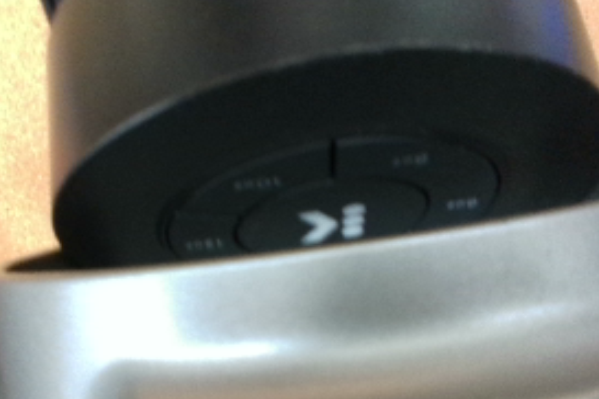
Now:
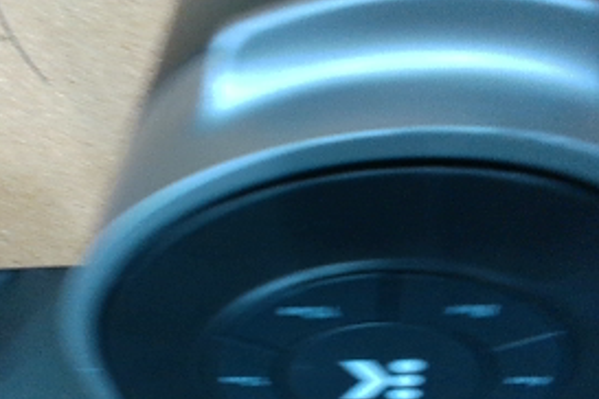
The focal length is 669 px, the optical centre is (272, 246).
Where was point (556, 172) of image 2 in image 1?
out of view
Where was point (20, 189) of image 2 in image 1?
out of view
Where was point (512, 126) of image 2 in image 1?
out of view
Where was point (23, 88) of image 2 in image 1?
out of view
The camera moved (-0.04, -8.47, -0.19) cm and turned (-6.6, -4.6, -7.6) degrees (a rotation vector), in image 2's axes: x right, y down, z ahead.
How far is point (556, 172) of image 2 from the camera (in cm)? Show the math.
Match in image 1: out of view, so can't triangulate
Depth ≈ 8.8 cm
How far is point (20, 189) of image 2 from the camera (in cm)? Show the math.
Match in image 1: out of view, so can't triangulate
Depth ≈ 54.0 cm
